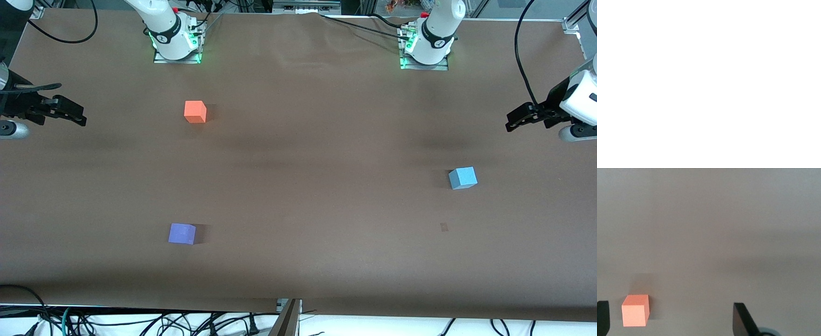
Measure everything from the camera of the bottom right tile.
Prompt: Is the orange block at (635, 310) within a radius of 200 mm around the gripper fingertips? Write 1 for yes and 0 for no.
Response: 0

